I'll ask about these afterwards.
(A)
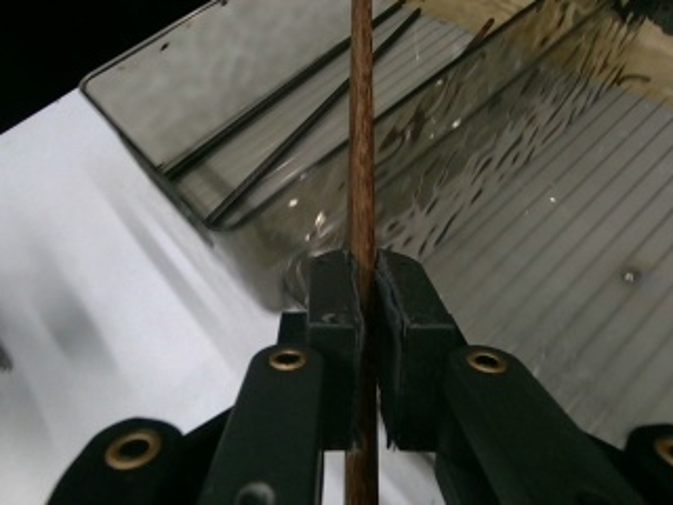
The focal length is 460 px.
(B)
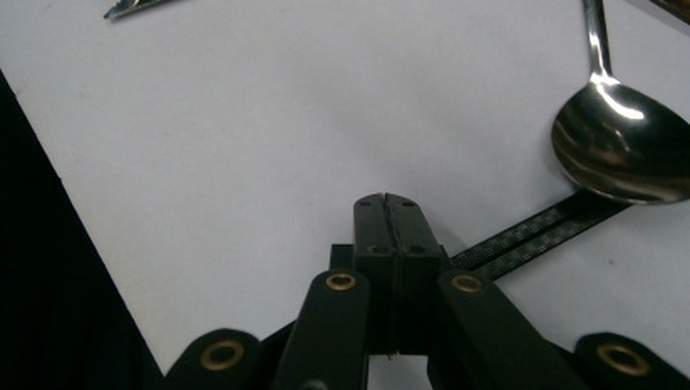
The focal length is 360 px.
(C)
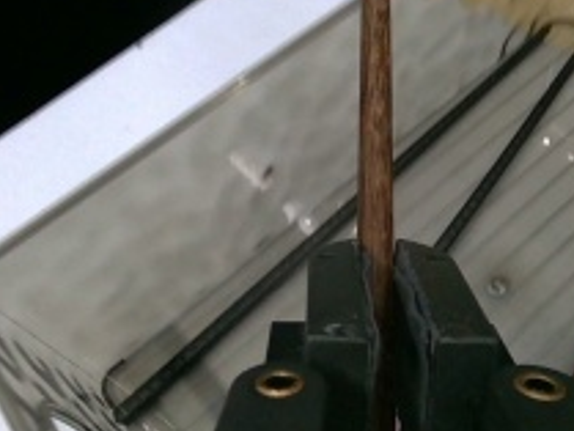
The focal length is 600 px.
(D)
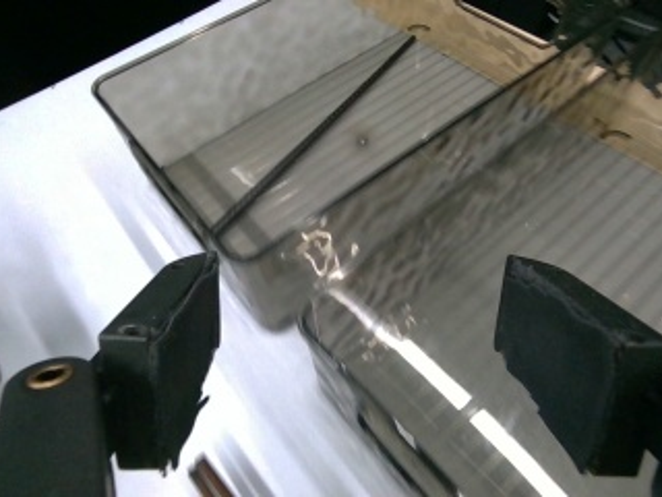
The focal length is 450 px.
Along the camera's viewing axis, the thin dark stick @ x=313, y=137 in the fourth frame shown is 313 mm out.
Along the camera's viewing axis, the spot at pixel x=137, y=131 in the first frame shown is 284 mm out.
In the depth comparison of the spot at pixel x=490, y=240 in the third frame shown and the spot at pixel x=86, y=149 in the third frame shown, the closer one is the spot at pixel x=490, y=240 in the third frame shown.
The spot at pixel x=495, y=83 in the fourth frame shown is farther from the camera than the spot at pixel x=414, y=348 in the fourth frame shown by 106 mm.
